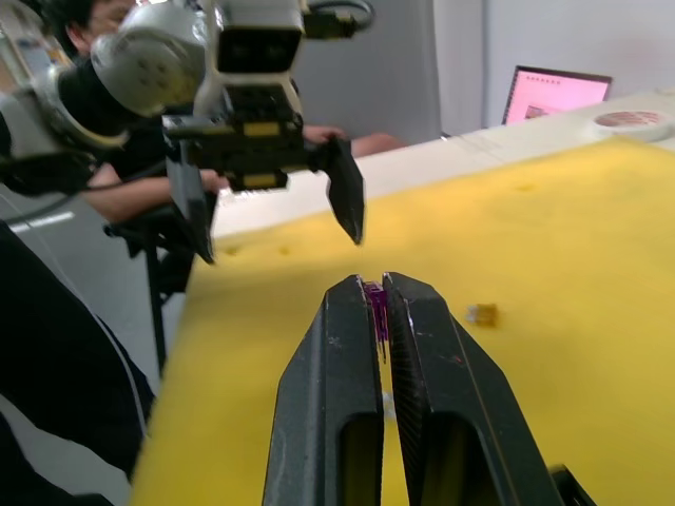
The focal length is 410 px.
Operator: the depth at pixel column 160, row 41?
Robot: around 266 millimetres
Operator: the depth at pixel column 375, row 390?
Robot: around 61 millimetres
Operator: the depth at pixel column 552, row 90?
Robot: around 987 millimetres
